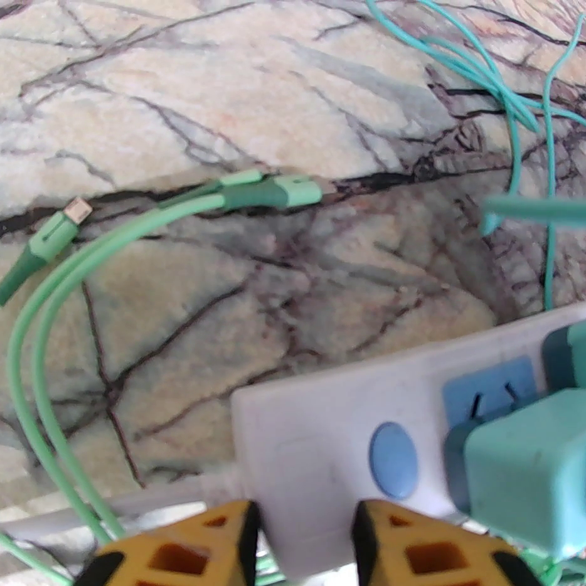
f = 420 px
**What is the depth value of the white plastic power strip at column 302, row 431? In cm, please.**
9

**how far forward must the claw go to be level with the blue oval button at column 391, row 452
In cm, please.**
1

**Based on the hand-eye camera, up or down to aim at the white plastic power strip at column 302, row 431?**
up

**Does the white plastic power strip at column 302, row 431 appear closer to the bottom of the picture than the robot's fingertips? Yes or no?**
No.

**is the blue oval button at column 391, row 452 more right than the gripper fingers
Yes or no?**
Yes.

